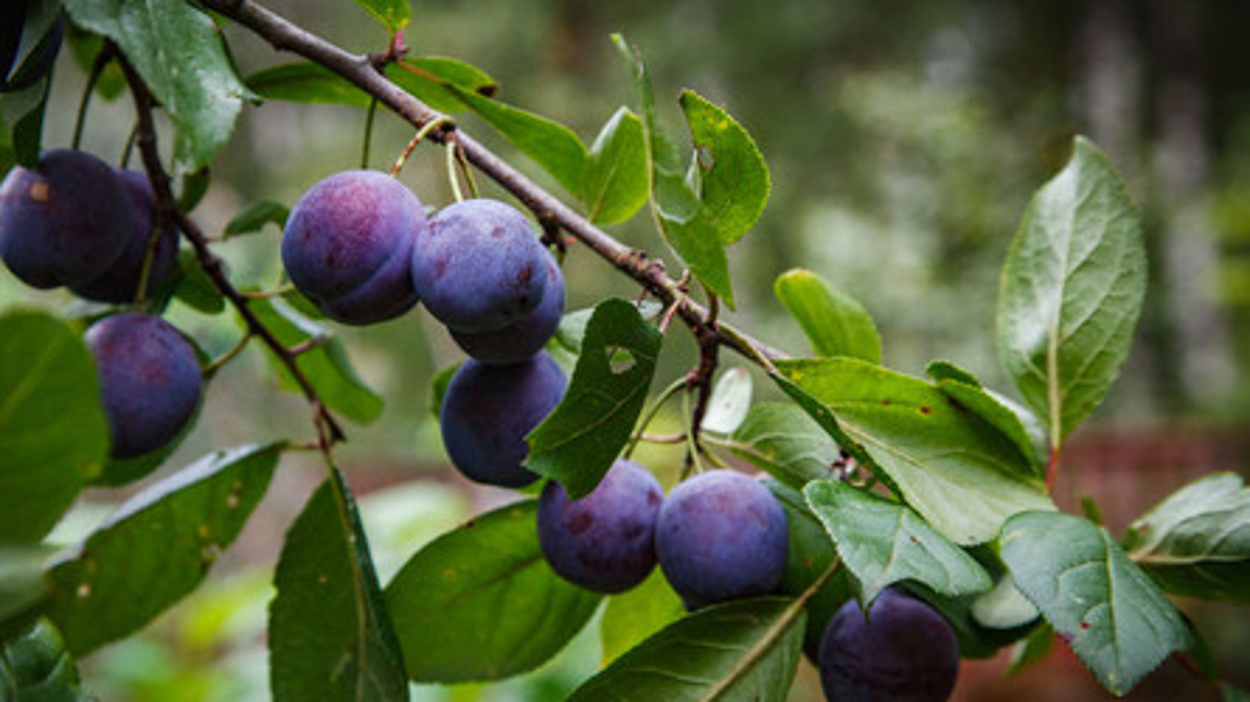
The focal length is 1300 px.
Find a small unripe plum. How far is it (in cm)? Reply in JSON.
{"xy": [355, 245], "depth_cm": 24.2}
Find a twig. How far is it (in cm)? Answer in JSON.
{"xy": [212, 259], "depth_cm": 28.0}
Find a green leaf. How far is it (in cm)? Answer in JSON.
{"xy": [335, 650], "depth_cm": 27.2}
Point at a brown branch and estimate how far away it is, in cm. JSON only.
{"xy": [478, 155], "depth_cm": 24.5}
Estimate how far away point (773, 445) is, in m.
0.272
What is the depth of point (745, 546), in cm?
25.0
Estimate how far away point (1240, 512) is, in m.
0.247
